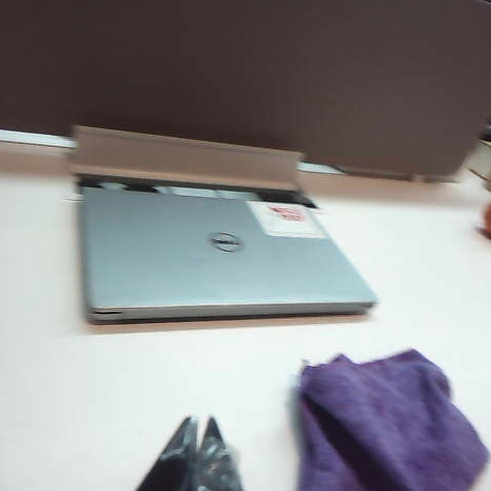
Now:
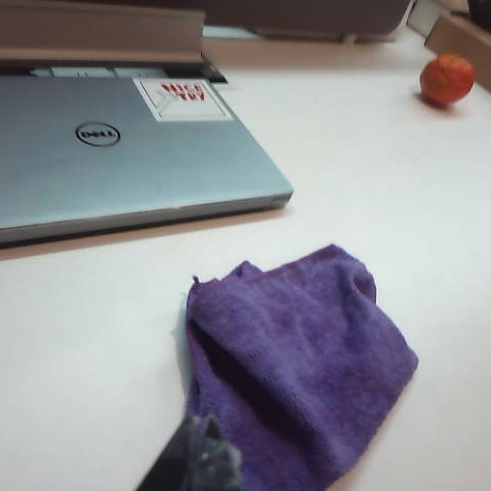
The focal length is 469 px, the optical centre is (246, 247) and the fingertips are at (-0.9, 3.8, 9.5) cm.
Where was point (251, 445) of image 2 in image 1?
out of view
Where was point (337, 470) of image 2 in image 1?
out of view
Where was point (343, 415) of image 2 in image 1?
[429, 489]
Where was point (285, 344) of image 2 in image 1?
[381, 423]
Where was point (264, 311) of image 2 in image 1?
[364, 393]
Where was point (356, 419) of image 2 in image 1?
out of view
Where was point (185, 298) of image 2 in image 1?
[295, 377]
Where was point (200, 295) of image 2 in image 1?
[314, 373]
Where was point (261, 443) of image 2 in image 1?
out of view
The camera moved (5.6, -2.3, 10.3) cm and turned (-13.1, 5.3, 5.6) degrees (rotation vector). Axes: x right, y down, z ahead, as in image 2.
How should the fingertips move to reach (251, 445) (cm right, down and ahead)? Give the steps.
Match in image 1: out of view, so can't triangulate
Depth ≈ 27.4 cm
Right of the camera = (x - centre x) * depth / focal length = (251 - 246) * 27.4 / 469 = 0.3 cm
Down from the camera = (y - centre y) * depth / focal length = (445 - 247) * 27.4 / 469 = 11.6 cm
From the fingertips = (right, down, depth) - fingertips = (0.3, 11.6, 27.4) - (-0.9, 3.8, 9.5) = (1.2, 7.8, 17.9) cm
Between the fingers? no
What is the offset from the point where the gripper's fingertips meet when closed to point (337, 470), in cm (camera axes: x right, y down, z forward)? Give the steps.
Match in image 1: out of view, so can't triangulate
Depth ≈ 26.4 cm
Right of the camera = (x - centre x) * depth / focal length = (337 - 246) * 26.4 / 469 = 5.1 cm
Down from the camera = (y - centre y) * depth / focal length = (470 - 247) * 26.4 / 469 = 12.6 cm
From the fingertips = (right, down, depth) - fingertips = (5.1, 12.6, 26.4) - (-0.9, 3.8, 9.5) = (6.0, 8.8, 16.9) cm
Between the fingers? no
